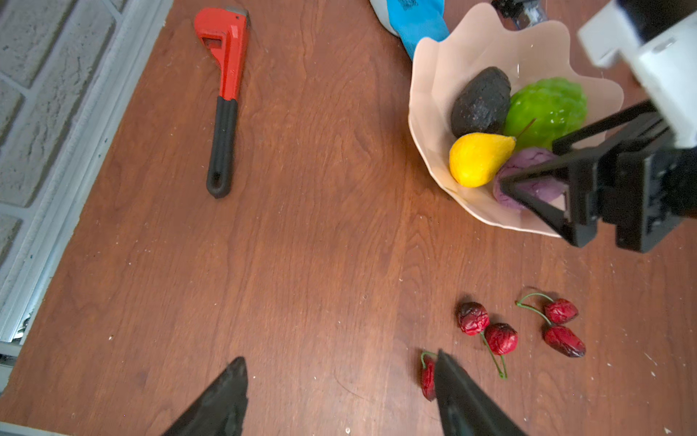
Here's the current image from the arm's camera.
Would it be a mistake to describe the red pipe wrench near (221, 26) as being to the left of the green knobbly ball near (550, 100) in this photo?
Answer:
No.
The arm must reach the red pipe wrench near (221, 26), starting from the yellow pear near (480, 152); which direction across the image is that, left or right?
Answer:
Left.
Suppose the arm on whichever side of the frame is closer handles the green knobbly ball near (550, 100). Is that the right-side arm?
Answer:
Yes.
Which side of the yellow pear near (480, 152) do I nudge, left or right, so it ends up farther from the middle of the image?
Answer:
Left.
